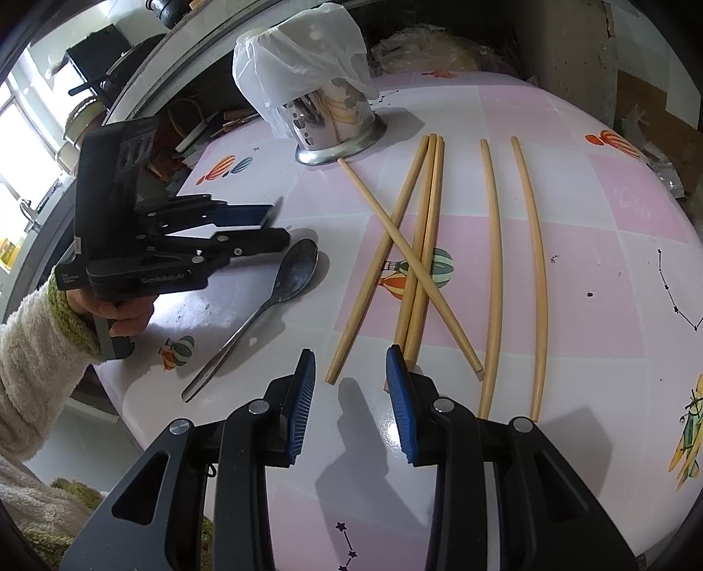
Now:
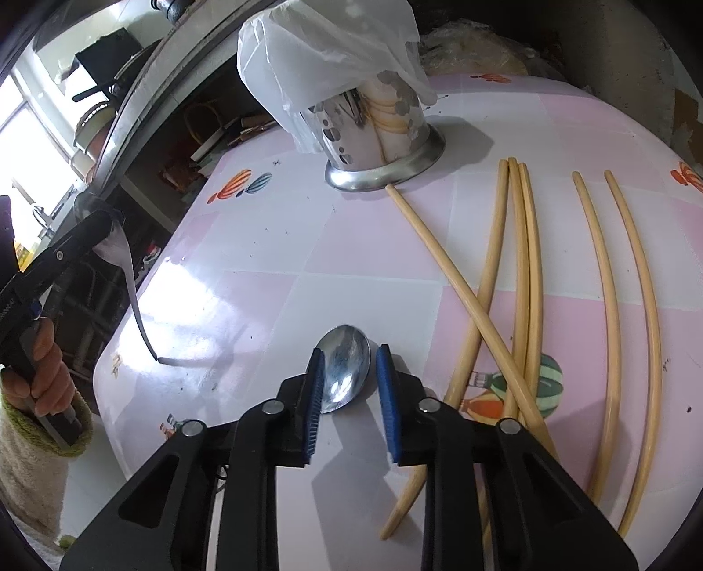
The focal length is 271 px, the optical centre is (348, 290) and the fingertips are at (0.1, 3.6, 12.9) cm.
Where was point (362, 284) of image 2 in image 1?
[316, 221]
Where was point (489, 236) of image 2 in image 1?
[403, 184]
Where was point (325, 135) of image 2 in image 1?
[294, 124]
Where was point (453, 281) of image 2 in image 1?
[377, 212]
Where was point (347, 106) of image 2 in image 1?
[310, 103]
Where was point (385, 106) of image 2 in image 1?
[338, 103]
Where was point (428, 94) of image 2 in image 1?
[371, 92]
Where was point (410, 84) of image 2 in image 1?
[355, 86]
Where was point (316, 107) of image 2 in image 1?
[288, 104]
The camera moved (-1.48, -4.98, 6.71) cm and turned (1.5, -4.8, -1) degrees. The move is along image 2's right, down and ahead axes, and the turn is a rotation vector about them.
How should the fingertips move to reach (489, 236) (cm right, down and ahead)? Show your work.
In image 1: (403, 184)
Lens distortion: too large to triangulate
Depth by eye ≈ 13.9 cm
Right of the camera ≈ 8.2 cm
Down from the camera ≈ -3.1 cm
Offset = (right, down, depth) - fingertips = (8.2, -3.1, 13.9) - (0.1, 3.6, 12.9) = (8.1, -6.7, 1.0) cm
Would closing now pinch that exact spot? no
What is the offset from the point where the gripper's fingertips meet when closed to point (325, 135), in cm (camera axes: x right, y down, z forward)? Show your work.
In image 1: (294, 124)
Lens distortion: too large to triangulate
Depth by eye ≈ 18.4 cm
Right of the camera ≈ -1.8 cm
Down from the camera ≈ -12.0 cm
Offset = (right, down, depth) - fingertips = (-1.8, -12.0, 18.4) - (0.1, 3.6, 12.9) = (-1.9, -15.6, 5.5) cm
Would closing now pinch that exact spot? no
